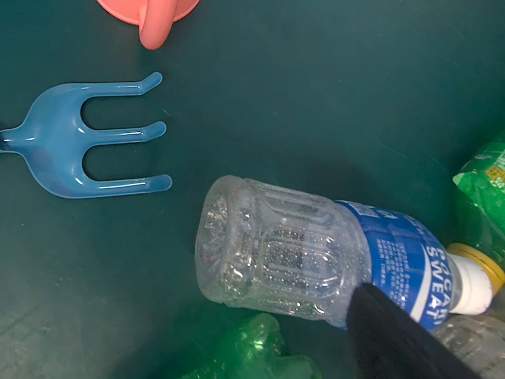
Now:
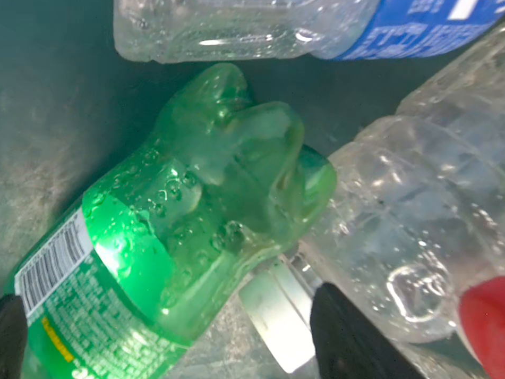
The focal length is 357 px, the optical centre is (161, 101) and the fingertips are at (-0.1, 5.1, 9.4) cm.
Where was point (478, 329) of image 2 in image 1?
out of view
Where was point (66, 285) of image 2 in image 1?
out of view
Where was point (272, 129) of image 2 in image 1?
[301, 376]
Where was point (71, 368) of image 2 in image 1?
out of view
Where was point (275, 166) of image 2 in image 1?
out of view
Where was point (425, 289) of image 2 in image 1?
out of view
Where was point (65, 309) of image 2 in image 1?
out of view
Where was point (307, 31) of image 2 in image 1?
[322, 307]
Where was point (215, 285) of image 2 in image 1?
out of view
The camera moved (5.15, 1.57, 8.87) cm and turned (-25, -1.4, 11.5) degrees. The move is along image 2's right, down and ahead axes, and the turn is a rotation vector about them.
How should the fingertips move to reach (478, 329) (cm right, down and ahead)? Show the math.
Same point in image 1: out of view, so can't triangulate
Depth by eye ~ 10.3 cm
Right of the camera ~ 9.2 cm
Down from the camera ~ 6.1 cm
From the fingertips = (right, down, depth) - fingertips = (9.2, 6.1, 10.3) - (-0.1, 5.1, 9.4) = (9.3, 1.0, 0.9) cm
Between the fingers? no
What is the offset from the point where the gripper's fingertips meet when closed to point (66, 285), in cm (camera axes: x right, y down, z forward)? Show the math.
Same point in image 1: out of view, so can't triangulate
Depth by eye ~ 10.5 cm
Right of the camera ~ -2.8 cm
Down from the camera ~ 5.0 cm
From the fingertips = (right, down, depth) - fingertips = (-2.8, 5.0, 10.5) - (-0.1, 5.1, 9.4) = (-2.7, -0.1, 1.1) cm
Between the fingers? maybe
